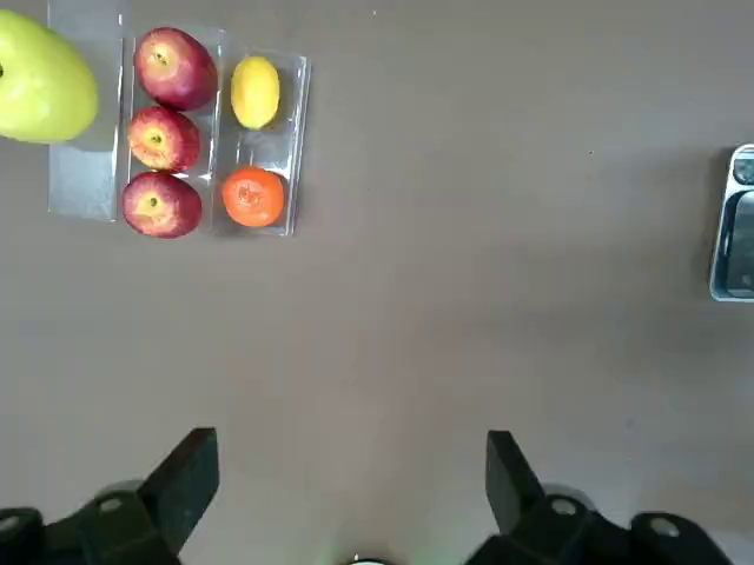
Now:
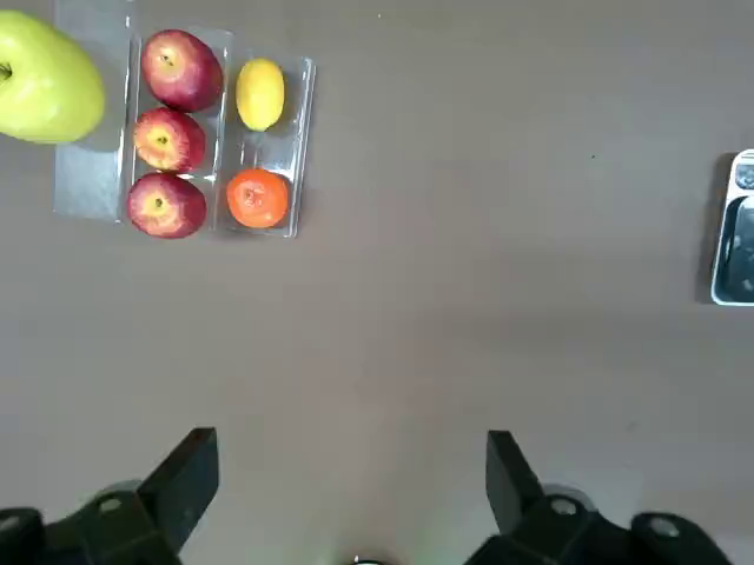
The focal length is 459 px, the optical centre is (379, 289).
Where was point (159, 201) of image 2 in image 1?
[154, 201]
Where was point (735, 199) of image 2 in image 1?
[734, 194]
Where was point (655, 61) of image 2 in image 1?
[653, 56]
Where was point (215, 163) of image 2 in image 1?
[210, 161]
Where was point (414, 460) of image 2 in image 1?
[412, 459]
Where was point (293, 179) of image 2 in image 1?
[290, 177]
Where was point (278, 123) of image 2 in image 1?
[273, 121]
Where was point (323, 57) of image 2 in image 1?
[320, 54]
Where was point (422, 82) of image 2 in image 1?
[418, 79]
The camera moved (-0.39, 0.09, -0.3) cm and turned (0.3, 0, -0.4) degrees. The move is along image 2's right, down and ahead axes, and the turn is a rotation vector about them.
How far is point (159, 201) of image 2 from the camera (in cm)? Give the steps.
Same point in image 1: (154, 201)
Lens distortion: small
Corrected for the turn = (154, 201) rotated by (-0.3, 0, 0.4) degrees = (155, 202)
Parallax in x = 155 - 159 = -4 px, too small to triangulate
Depth by eye ≈ 53.5 cm
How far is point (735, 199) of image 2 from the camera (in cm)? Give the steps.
Same point in image 1: (734, 194)
Lens distortion: small
Corrected for the turn = (734, 194) rotated by (-0.3, 0, 0.4) degrees = (734, 199)
Parallax in x = 734 - 735 = -1 px, too small to triangulate
Depth by eye ≈ 59.1 cm
